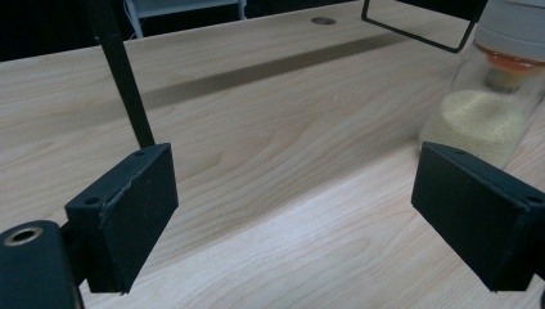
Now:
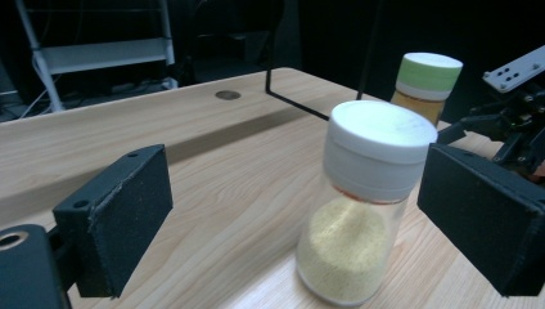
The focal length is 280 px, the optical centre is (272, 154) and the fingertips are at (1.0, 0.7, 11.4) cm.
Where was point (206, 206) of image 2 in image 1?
[324, 104]
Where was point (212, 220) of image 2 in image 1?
[332, 114]
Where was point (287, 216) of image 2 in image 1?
[401, 116]
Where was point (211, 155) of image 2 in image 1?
[316, 68]
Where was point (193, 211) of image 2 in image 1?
[313, 107]
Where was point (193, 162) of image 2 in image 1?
[303, 72]
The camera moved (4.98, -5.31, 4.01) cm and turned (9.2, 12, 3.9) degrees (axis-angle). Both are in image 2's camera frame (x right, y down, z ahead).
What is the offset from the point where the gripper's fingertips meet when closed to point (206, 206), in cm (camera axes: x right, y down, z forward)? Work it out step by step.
In image 1: (324, 104)
Lens distortion: small
Corrected for the turn = (324, 104) rotated by (-9.2, -12, -3.9) degrees = (262, 149)
Disparity in y = 149 - 206 = -57 px
Pixels from centre = 149 - 154 = -5 px
Depth = (focal length × move down - pixels from centre × move ahead) / disparity = (280 × (-5.31) - (-5) × 4.01) / (-57) = (-1486.8 - (-20.05)) / (-57) = -1466.75 / (-57) = 25.7 cm
Right of the camera = (x - centre x) × depth / focal length = (206 - 272) × 25.7 / 280 = -6.1 cm
Down from the camera = (y - centre y) × depth / focal length = (206 - 154) × 25.7 / 280 = 4.8 cm
Offset = (right, down, depth) - fingertips = (-6.1, 4.8, 25.7) - (1.0, 0.7, 11.4) = (-7.1, 4.1, 14.3) cm
If I closed now, would that point be between the fingertips? no
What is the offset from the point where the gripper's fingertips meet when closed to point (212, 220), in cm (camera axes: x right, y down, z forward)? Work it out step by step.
In image 1: (332, 114)
Lens distortion: small
Corrected for the turn = (332, 114) rotated by (-9.2, -12, -3.9) degrees = (271, 158)
Disparity in y = 158 - 220 = -62 px
Pixels from centre = 158 - 154 = 4 px
Depth = (focal length × move down - pixels from centre × move ahead) / disparity = (280 × (-5.31) - 4 × 4.01) / (-62) = (-1486.8 - 16.04) / (-62) = -1502.84 / (-62) = 24.2 cm
Right of the camera = (x - centre x) × depth / focal length = (212 - 272) × 24.2 / 280 = -5.2 cm
Down from the camera = (y - centre y) × depth / focal length = (220 - 154) × 24.2 / 280 = 5.7 cm
Offset = (right, down, depth) - fingertips = (-5.2, 5.7, 24.2) - (1.0, 0.7, 11.4) = (-6.2, 5.0, 12.8) cm
If I closed now, would that point be between the fingertips? no
